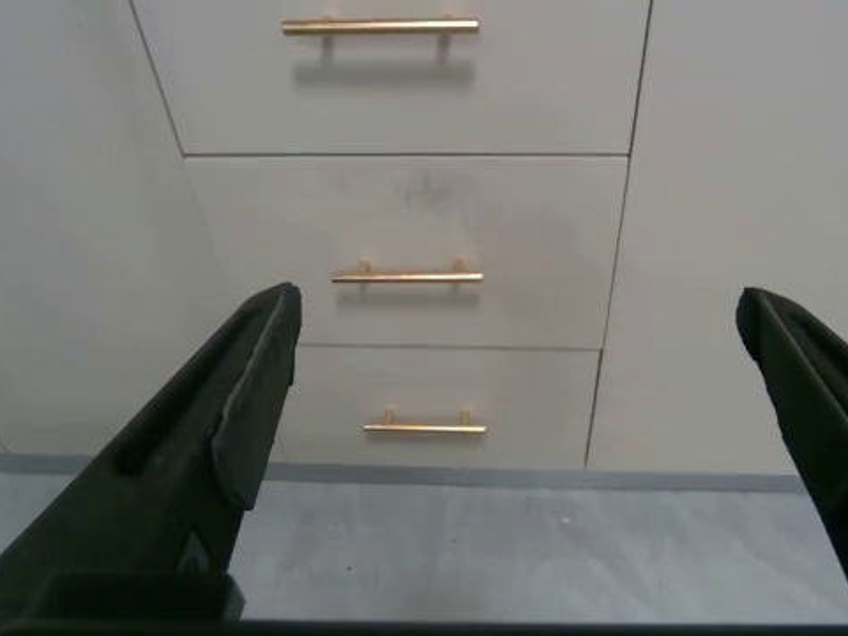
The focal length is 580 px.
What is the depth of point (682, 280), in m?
0.605
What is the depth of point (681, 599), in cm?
73.8
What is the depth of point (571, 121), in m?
0.500
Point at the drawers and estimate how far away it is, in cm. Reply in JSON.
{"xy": [405, 248], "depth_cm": 58.4}
